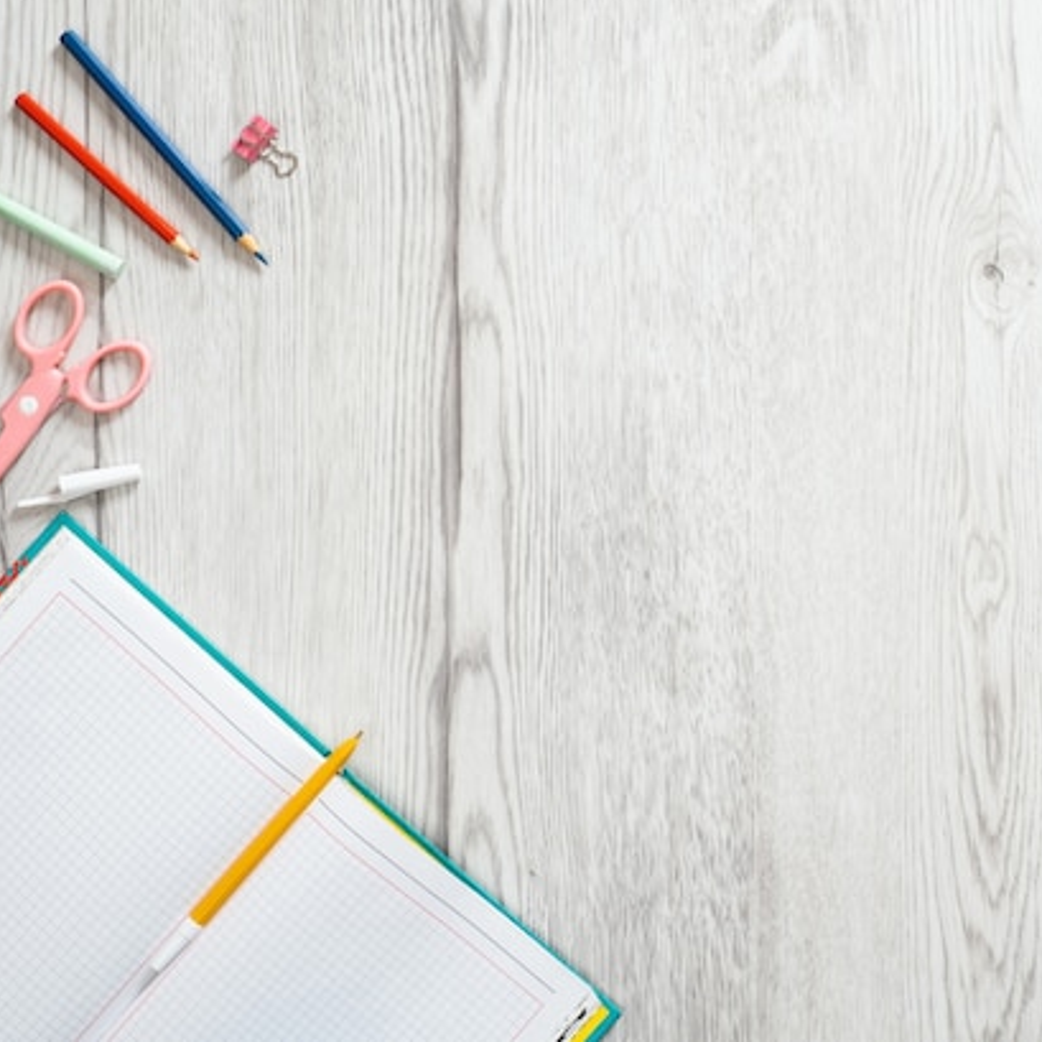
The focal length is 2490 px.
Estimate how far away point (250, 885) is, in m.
1.205
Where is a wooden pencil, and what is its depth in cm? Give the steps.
Pixel: (161, 141)
Endpoints: (64, 31), (266, 261)
Apparent span = sqrt((266 - 64)^2 + (261 - 31)^2) = 306 px
Actual span: about 14.8 cm
Depth = focal length * actual span / apparent span = 2490 * 14.8 / 306 = 120.4 cm
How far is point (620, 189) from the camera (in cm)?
122.6
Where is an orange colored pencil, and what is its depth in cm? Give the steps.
Pixel: (105, 174)
Endpoints: (16, 95), (197, 258)
Apparent span = sqrt((197 - 16)^2 + (258 - 95)^2) = 244 px
Actual span: about 11.9 cm
Depth = focal length * actual span / apparent span = 2490 * 11.9 / 244 = 121.4 cm
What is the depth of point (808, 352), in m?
1.228
